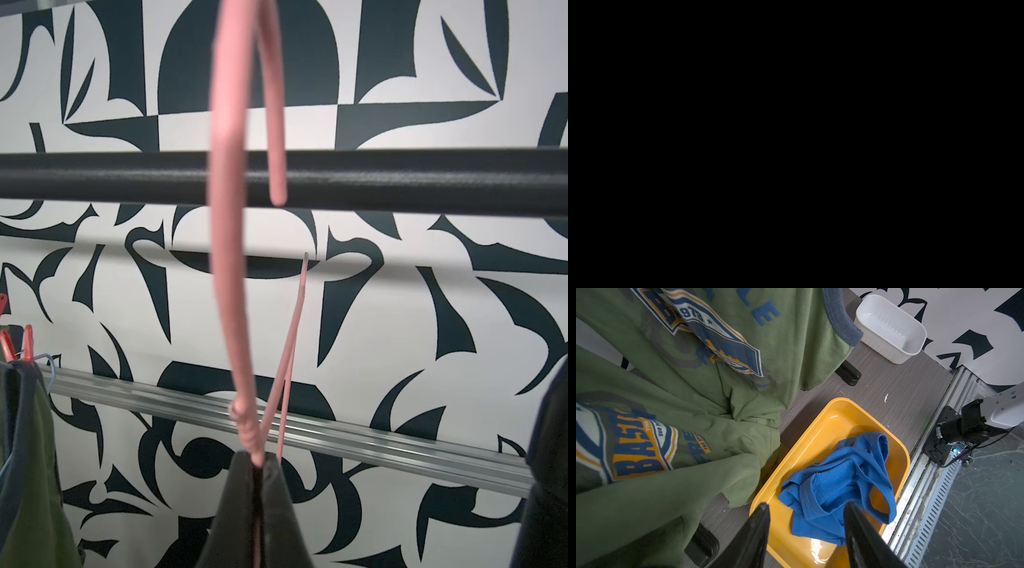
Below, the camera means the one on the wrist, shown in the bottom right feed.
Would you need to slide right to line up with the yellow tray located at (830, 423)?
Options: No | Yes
Yes
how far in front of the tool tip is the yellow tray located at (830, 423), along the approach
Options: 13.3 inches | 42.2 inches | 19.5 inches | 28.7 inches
13.3 inches
